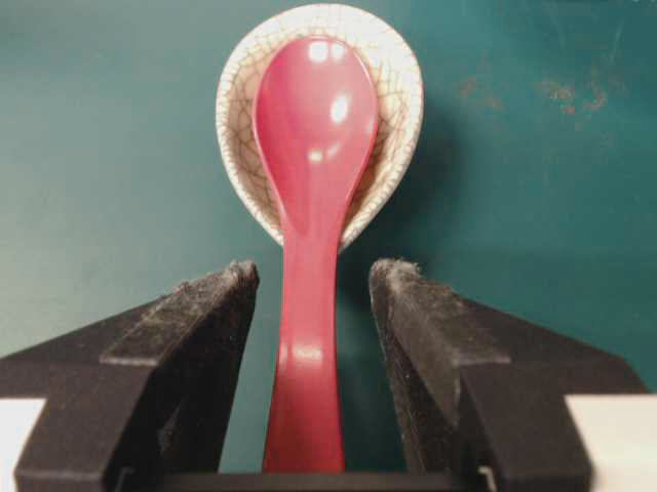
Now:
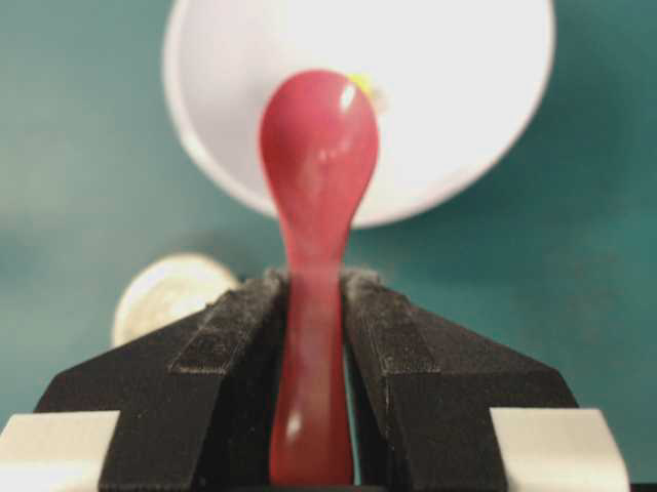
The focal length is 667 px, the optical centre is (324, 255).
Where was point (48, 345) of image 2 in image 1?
[91, 130]
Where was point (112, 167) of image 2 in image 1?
out of view
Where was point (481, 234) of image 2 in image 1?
out of view
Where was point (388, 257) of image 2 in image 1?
[587, 85]
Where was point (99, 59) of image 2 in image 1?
out of view
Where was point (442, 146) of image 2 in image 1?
out of view
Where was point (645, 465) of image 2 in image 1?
out of view
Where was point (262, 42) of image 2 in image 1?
out of view
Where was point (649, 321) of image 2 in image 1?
out of view
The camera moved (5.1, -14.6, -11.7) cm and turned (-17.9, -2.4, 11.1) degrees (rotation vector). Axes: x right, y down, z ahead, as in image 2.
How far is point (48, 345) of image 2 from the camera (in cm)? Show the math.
In image 1: (91, 130)
Lens distortion: small
With the camera's turn undone = (91, 130) rotated by (17.9, 2.4, -11.1) degrees = (57, -50)
Disparity in y = -50 - 345 = -395 px
Pixels from centre = -50 - 255 = -305 px
Depth = (focal length * move down - pixels from centre * move ahead) / disparity = (667 * (-14.6) - (-305) * (-11.7)) / (-395) = (-9738.2 - 3568.5) / (-395) = -13306.7 / (-395) = 33.7 cm
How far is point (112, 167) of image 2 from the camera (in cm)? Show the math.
In image 1: out of view, so can't triangulate
Depth: about 34.9 cm
